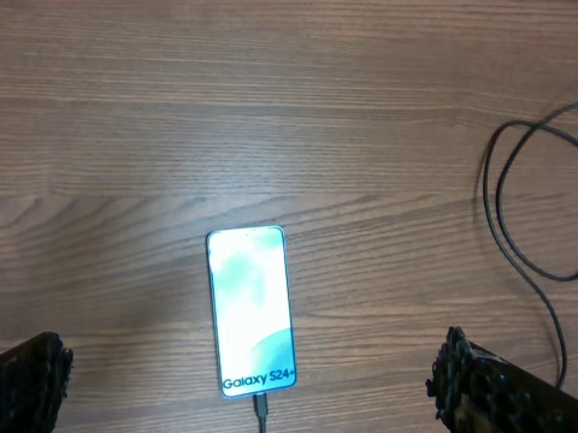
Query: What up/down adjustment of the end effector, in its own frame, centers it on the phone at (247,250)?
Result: Shift 5 in down.
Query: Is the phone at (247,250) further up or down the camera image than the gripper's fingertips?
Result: In the camera image, the phone at (247,250) appears further up.
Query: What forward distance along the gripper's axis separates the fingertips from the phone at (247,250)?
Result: Something like 10 in.
